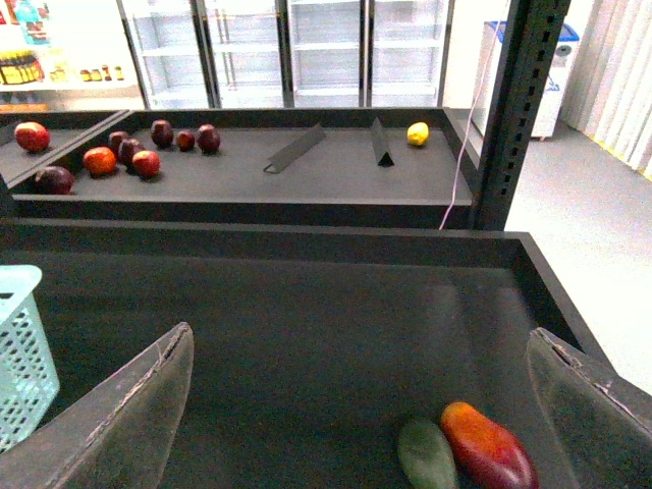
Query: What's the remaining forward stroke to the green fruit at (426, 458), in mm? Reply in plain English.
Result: Moving straight along its axis, the tool tip reaches the level of the green fruit at (426, 458) after 186 mm.
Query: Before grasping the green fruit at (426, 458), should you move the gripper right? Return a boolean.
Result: True
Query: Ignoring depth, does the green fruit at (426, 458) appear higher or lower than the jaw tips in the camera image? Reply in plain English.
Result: In the camera image, the green fruit at (426, 458) appears lower than the jaw tips.
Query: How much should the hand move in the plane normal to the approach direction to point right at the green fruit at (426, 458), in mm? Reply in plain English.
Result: The sideways and vertical offset from the gripper's axis to the green fruit at (426, 458) is 99 mm to the right and 340 mm down.
